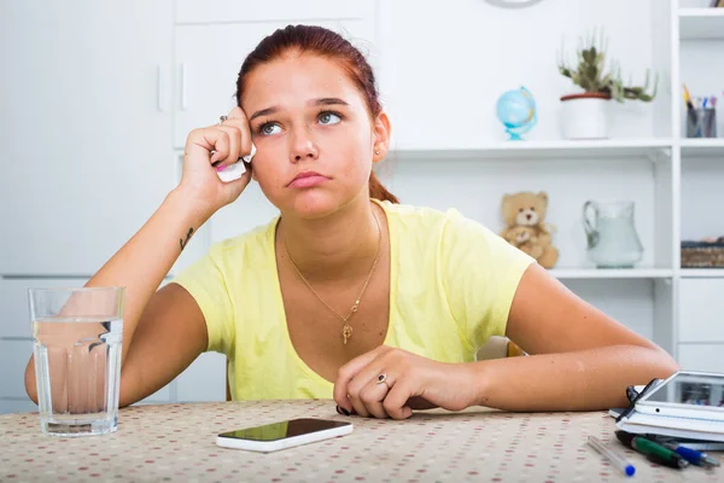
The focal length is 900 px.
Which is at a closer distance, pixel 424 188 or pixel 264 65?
pixel 264 65

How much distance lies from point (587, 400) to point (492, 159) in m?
2.20

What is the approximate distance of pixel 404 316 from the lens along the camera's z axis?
1.51 m

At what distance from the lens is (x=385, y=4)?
2.96 meters

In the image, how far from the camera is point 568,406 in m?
1.05

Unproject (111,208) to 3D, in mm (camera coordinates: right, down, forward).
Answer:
(-848, -112, 3061)

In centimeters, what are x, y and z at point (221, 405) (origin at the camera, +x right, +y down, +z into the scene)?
(-17, 20, 109)

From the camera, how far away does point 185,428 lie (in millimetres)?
909

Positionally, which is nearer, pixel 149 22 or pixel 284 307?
pixel 284 307

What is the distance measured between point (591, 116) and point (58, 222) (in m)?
1.83

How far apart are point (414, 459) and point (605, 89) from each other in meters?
2.49

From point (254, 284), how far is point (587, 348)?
1.89 feet

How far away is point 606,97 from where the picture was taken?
2.96 meters

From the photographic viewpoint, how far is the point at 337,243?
1.49m

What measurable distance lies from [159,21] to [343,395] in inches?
91.5

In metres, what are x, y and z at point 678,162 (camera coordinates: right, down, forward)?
(1.00, -0.25, 2.86)

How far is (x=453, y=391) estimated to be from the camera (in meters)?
1.03

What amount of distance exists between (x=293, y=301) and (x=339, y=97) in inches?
14.4

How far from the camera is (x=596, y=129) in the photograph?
115 inches

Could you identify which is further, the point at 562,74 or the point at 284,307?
the point at 562,74

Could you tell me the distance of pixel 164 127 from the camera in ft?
9.93
